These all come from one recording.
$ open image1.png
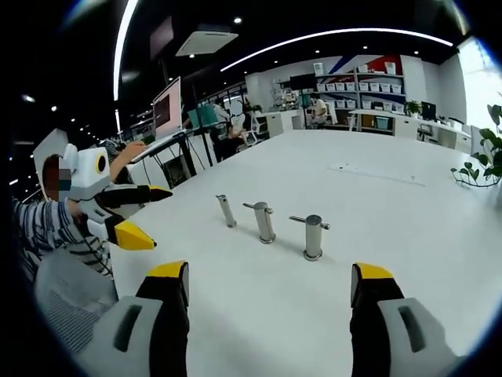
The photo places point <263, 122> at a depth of 137.9 in.
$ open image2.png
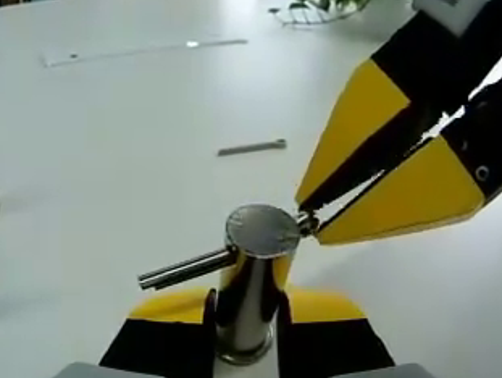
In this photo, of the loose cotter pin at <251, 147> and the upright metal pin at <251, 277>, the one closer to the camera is the upright metal pin.
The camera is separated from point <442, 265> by 6.7 in.
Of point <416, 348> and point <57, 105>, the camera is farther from point <57, 105>.
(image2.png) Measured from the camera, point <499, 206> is 8.8 in away.
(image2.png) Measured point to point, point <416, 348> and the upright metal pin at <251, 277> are 3.8 in apart.
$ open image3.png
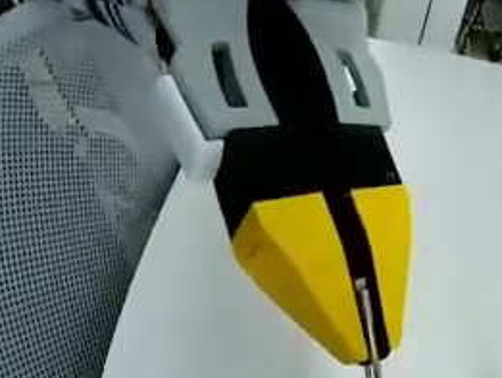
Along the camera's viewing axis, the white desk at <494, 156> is 12.3 in out.
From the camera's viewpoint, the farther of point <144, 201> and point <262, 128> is point <144, 201>.
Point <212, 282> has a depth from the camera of 9.3 in.
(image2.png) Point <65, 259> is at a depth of 5.6 in.
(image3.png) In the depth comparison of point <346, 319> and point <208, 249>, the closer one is point <346, 319>.
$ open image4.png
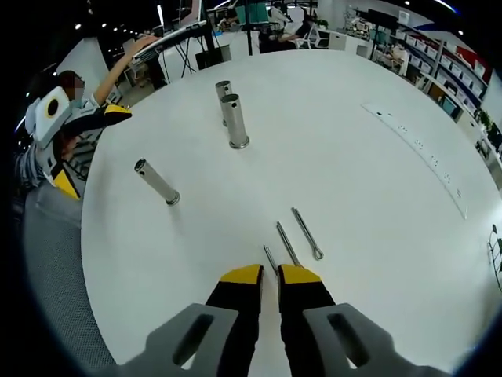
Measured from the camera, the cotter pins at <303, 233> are 5.7 in away.
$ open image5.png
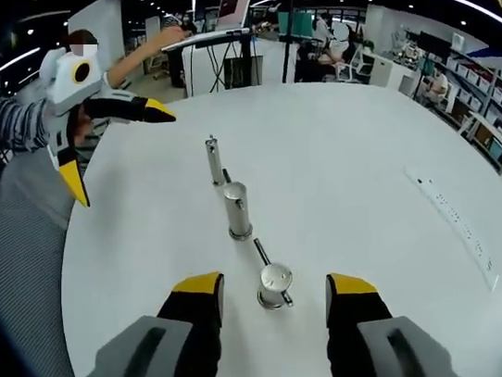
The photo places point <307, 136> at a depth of 13.1 in.
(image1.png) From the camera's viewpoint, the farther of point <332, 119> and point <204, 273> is point <332, 119>.
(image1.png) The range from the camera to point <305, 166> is 19.2 in.
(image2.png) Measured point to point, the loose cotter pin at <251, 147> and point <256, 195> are 2.0 in apart.
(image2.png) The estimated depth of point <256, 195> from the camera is 7.9 in.
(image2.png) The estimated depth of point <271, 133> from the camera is 10.4 in.
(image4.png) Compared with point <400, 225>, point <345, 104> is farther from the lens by 4.4 in.
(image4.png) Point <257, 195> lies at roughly 6.6 in from the camera.
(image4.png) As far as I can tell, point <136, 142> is 9.5 in from the camera.
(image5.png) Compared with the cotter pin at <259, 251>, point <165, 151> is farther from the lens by 5.0 in.
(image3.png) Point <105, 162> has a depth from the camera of 10.6 in.
